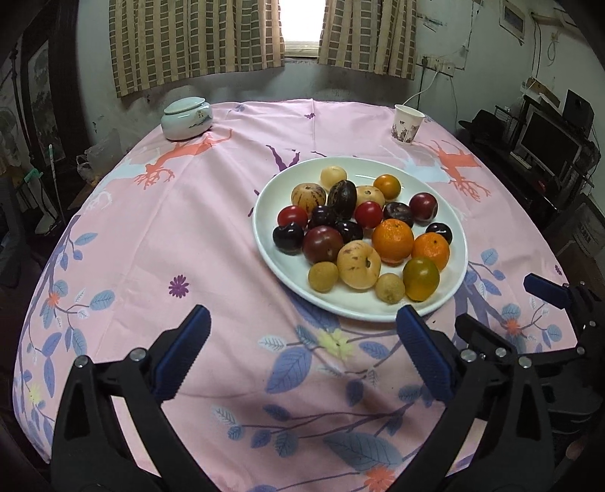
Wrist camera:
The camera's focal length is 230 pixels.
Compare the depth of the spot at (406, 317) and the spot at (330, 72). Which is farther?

The spot at (330, 72).

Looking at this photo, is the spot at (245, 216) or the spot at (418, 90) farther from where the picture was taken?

The spot at (418, 90).

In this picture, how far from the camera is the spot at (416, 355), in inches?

3.4 inches.

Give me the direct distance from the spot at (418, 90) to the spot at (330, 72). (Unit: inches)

19.0 inches.

